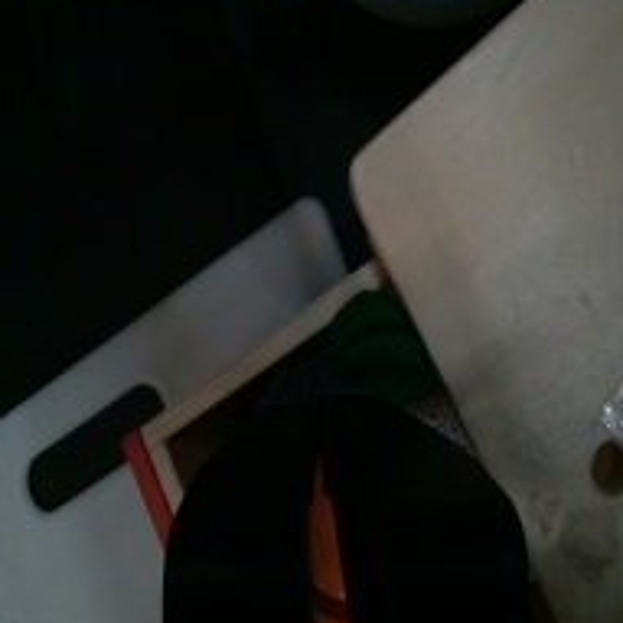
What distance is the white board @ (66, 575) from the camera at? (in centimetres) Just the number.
24.3
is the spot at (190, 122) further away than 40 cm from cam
No.
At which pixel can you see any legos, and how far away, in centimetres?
No legos in view.
